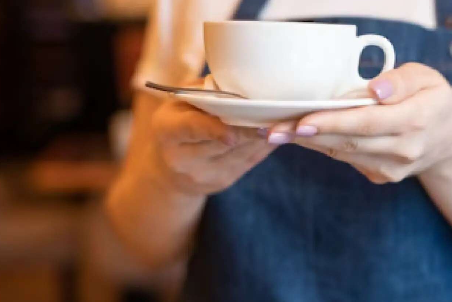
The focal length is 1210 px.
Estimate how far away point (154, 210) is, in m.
1.116
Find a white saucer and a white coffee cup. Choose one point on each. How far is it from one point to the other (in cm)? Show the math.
White saucer: at (263, 108), depth ≈ 80.7 cm
White coffee cup: at (289, 59), depth ≈ 86.8 cm
Offset in the image plane ≈ 3.9 cm
Depth offset = 86.8 - 80.7 = 6.1 cm
Total distance = √(offset in the image plane² + depth offset²) = √(3.9² + 6.1²) = 7.2 cm
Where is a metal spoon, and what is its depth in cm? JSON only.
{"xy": [189, 90], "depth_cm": 86.6}
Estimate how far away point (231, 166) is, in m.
0.983
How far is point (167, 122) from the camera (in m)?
0.953
